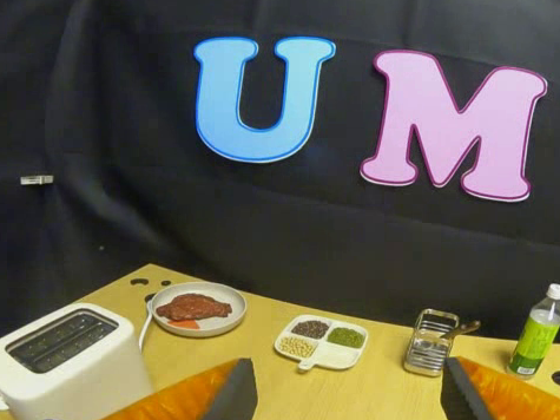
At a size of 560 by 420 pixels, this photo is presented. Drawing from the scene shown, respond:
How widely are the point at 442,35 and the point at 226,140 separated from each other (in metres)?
0.539

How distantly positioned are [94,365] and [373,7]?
0.847 metres

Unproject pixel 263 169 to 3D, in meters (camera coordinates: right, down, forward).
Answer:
(-0.039, -0.103, 0.860)

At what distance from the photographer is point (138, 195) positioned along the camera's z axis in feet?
3.373

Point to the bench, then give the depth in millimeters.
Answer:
(347,413), 491 millimeters

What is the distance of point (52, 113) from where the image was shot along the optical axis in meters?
1.031

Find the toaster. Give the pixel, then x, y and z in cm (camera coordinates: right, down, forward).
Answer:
(64,362), at (-25.2, 18.9, 35.2)

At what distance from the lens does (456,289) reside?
0.757m

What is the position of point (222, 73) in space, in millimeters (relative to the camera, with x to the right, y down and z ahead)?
(-145, -358, 843)

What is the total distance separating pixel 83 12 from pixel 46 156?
0.533m

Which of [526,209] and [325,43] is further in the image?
[325,43]

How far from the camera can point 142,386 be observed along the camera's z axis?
0.459 meters

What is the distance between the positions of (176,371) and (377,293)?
18.81 inches

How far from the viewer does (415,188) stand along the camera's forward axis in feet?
2.437

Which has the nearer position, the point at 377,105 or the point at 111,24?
the point at 377,105

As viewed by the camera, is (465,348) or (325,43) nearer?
(465,348)

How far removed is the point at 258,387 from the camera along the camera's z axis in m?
0.553

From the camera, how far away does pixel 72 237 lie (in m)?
1.127

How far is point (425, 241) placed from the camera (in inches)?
29.96
